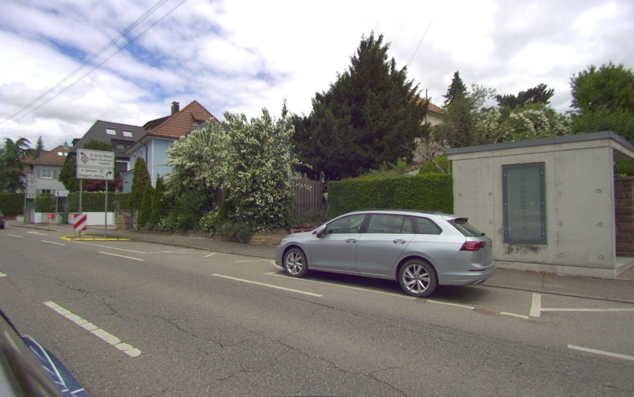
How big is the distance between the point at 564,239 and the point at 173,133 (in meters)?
30.3

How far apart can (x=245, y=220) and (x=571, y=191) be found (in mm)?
10482

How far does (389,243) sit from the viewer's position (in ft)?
19.2

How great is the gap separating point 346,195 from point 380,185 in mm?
1174

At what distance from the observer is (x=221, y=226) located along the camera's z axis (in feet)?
47.0

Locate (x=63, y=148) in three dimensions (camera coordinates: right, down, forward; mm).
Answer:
(-40416, -7793, 53639)

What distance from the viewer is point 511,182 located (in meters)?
7.96

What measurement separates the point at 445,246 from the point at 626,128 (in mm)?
9369

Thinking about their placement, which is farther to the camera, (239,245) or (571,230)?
(239,245)

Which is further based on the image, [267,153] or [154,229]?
[154,229]

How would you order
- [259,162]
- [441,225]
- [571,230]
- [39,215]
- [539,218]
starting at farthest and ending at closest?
1. [39,215]
2. [259,162]
3. [539,218]
4. [571,230]
5. [441,225]

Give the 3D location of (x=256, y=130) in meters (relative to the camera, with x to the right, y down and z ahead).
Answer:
(-2.14, -2.50, 12.78)

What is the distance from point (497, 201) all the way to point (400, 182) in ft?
8.20

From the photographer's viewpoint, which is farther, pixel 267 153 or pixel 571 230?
pixel 267 153

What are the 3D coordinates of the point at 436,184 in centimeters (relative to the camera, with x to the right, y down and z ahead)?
(335, -35, 891)

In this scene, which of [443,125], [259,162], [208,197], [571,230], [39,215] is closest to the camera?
[571,230]

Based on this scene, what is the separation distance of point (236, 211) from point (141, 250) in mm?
4268

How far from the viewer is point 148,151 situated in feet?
99.4

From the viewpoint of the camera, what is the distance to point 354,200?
10.4 meters

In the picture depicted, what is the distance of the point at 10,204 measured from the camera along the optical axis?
46252 millimetres

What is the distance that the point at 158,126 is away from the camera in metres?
33.5

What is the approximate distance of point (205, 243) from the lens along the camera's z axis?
13612 millimetres

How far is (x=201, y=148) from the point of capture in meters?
16.1
